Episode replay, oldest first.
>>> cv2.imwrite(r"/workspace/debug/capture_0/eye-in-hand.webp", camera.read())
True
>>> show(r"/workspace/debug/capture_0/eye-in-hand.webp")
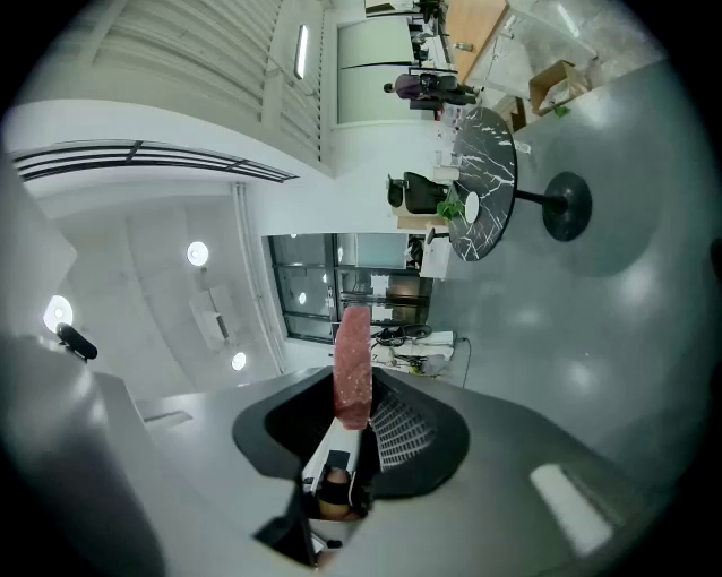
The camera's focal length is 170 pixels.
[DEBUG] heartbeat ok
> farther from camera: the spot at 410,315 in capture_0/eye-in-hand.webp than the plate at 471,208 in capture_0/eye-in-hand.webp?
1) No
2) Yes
2
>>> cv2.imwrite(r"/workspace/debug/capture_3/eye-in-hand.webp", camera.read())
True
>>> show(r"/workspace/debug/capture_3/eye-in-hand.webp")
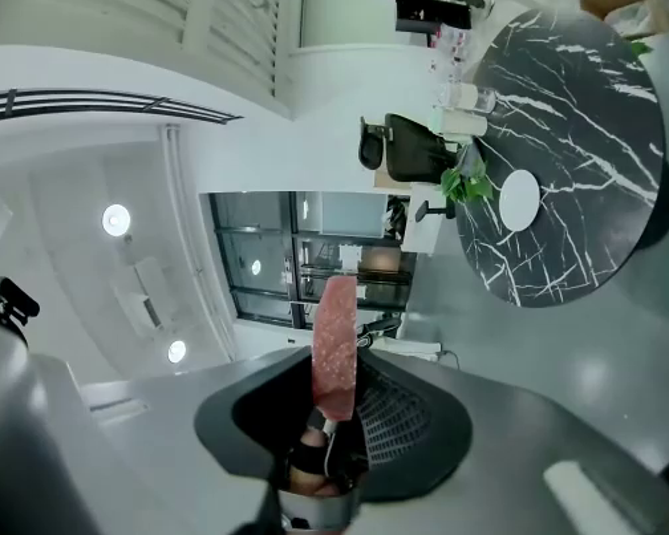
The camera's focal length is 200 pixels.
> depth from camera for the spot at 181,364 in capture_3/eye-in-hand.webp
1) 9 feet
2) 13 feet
2
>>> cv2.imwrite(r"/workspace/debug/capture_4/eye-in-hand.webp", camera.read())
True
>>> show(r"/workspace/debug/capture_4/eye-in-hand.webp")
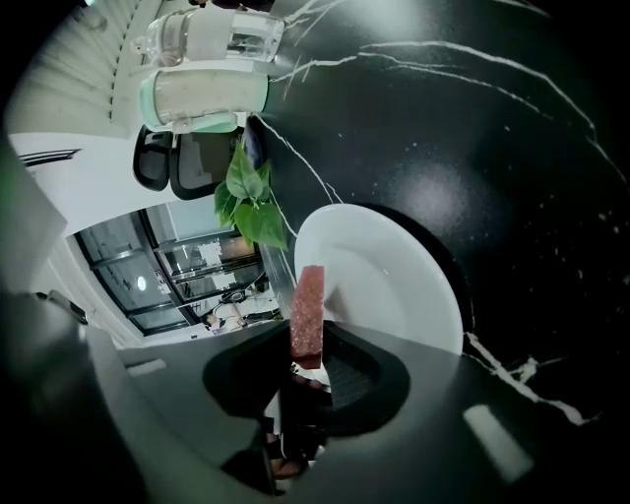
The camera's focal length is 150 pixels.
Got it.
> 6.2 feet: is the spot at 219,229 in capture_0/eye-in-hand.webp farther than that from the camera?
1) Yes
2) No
1
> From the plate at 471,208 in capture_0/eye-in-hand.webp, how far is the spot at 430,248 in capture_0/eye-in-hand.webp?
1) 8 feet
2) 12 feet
1
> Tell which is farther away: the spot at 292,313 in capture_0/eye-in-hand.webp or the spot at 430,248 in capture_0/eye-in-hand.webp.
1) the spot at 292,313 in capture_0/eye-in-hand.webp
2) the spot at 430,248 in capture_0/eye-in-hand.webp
1
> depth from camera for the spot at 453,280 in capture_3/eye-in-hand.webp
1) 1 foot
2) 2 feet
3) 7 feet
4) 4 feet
3
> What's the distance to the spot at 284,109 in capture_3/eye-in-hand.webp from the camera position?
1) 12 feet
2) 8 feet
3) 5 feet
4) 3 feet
2
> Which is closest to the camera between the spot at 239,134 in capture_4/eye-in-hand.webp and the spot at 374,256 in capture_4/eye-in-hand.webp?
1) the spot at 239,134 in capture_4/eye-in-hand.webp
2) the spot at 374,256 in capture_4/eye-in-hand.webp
2
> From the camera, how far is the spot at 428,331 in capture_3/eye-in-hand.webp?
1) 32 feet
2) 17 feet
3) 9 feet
3
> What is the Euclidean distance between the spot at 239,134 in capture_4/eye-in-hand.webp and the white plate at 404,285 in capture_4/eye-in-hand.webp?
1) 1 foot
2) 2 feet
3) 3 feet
3
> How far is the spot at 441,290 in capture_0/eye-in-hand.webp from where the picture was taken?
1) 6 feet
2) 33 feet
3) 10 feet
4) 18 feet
3
